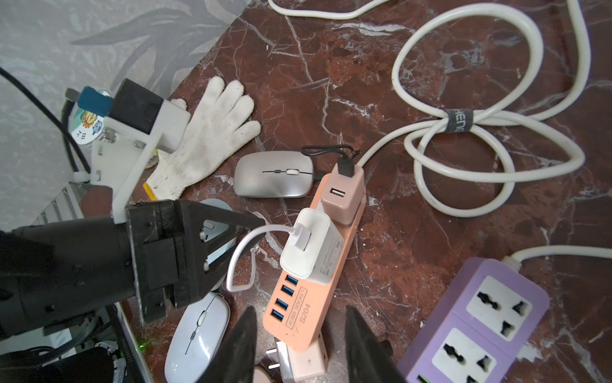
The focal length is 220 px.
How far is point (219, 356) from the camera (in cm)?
6.7
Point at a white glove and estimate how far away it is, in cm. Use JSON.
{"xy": [212, 133], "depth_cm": 32.9}
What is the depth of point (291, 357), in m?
0.21
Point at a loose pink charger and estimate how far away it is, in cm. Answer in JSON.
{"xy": [306, 363], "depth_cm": 20.7}
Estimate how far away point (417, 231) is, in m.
0.23
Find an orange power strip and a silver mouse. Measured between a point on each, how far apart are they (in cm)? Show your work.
Orange power strip: pixel (308, 308), depth ≈ 19.6 cm
Silver mouse: pixel (273, 174), depth ≈ 26.4 cm
Gap across the image ≈ 12.5 cm
Depth gap = 26.4 − 19.6 = 6.8 cm
Distance = √(gap across the image² + depth gap²) = √(12.5² + 6.8²) = 14.2 cm
